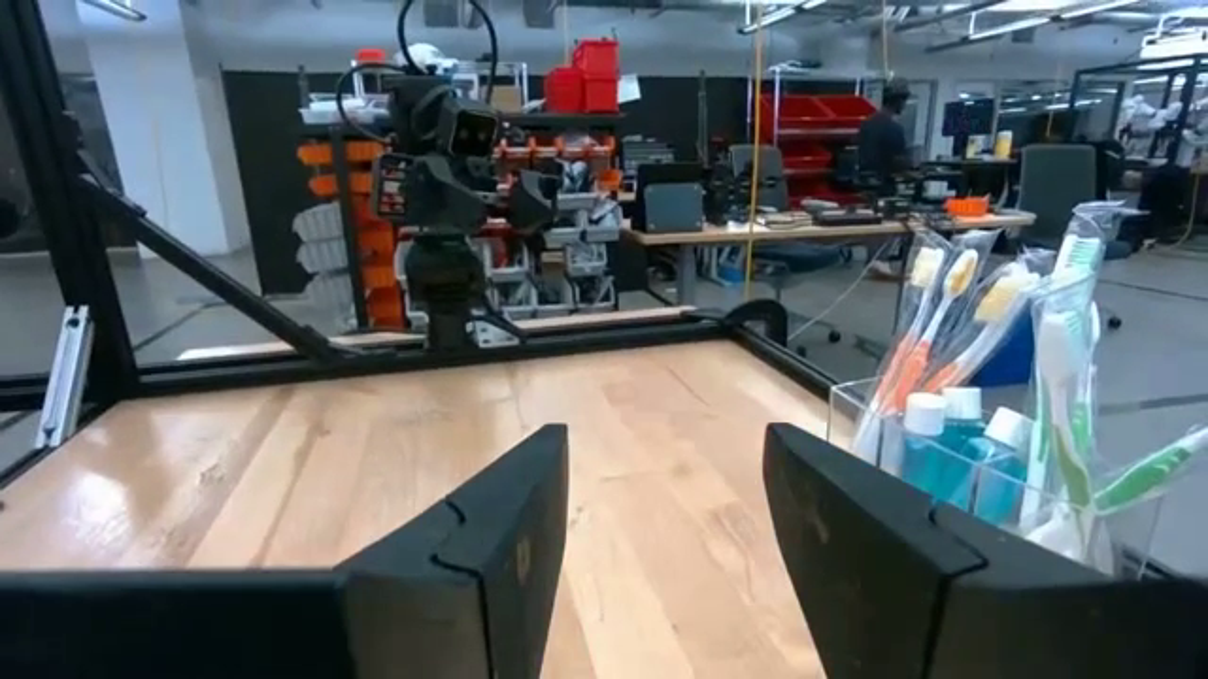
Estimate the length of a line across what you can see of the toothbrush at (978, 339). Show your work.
Real size ≈ 8.7 cm
Opposite edges: (947, 386), (1026, 268)
Size in the image = √((1026 - 947)² + (386 - 268)²) = 142 px
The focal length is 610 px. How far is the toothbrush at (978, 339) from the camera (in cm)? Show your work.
Depth = focal length · real size / size in the image = 610 · 8.7 / 142 = 37.4 cm
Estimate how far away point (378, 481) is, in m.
0.481
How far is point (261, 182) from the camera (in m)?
3.992
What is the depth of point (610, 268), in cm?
247.4
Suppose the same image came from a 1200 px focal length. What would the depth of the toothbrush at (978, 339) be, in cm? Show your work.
Depth = focal length · real size / size in the image = 1200 · 8.7 / 142 = 73.5 cm
